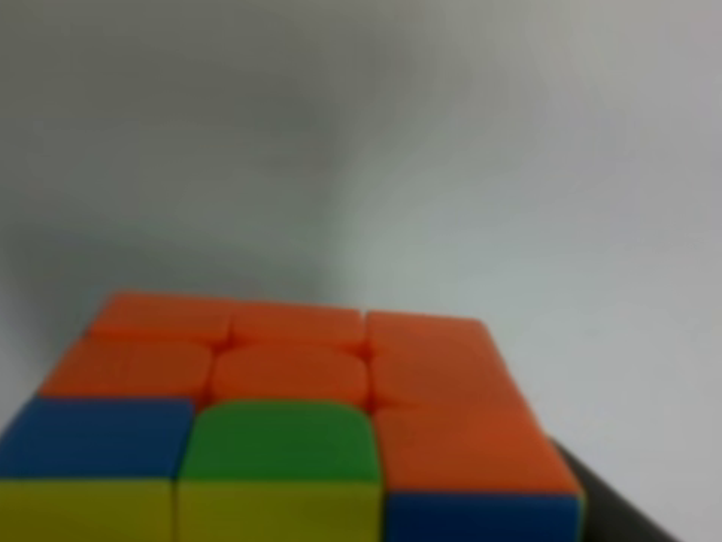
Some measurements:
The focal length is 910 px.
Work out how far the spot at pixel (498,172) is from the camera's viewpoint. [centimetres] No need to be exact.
The spot at pixel (498,172) appears at a camera distance of 20 centimetres.
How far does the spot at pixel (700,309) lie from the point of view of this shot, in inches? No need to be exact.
The camera is separated from the spot at pixel (700,309) by 8 inches.
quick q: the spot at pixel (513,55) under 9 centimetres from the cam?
nope
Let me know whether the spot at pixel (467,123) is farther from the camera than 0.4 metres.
nope
